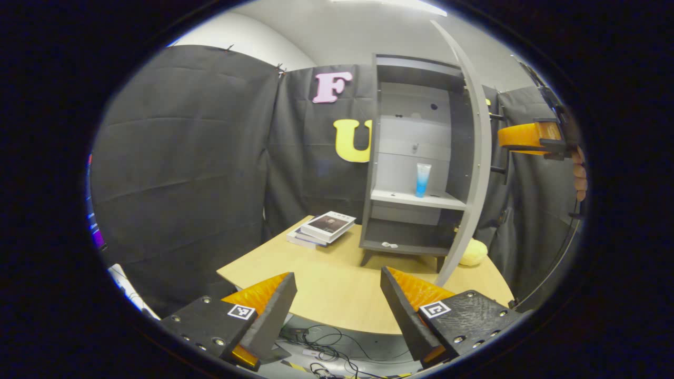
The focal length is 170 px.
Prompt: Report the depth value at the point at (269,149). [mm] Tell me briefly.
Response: About 1162 millimeters.

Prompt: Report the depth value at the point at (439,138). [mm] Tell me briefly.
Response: About 712 millimeters.

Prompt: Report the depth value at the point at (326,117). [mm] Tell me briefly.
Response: About 1093 millimeters.

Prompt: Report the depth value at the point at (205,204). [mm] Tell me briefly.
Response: About 738 millimeters.

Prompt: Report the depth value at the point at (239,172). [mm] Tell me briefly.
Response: About 945 millimeters.

